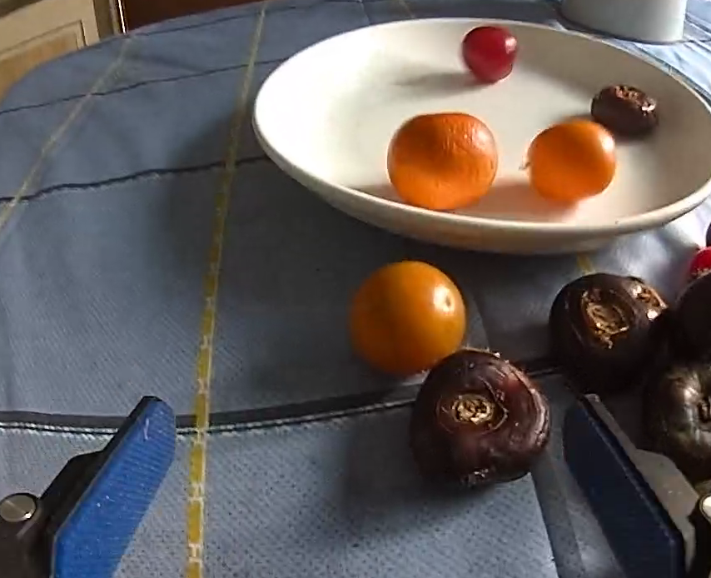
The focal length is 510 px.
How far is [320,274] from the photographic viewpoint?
0.213 meters

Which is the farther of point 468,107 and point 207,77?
point 207,77

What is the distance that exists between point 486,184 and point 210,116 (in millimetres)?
218

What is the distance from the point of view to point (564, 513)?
0.132m

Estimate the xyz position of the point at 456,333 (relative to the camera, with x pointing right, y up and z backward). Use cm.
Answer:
(3.2, -1.4, -15.9)

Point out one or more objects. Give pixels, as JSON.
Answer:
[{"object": "dark water chestnut", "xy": [478, 418]}]

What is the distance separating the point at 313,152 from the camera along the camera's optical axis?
25.6 centimetres

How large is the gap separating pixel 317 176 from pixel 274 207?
0.203 feet

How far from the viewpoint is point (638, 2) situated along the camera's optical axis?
38.1 cm

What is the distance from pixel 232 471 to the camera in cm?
15.3

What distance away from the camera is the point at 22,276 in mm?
229

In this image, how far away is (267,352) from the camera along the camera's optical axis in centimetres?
18.6

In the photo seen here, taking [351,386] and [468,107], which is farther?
[468,107]

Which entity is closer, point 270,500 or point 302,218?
point 270,500

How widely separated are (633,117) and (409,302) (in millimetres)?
196

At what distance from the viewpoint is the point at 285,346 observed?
0.188m

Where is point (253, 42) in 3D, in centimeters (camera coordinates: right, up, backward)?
(-9.9, 23.6, -44.5)

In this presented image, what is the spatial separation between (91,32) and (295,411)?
1.144 meters
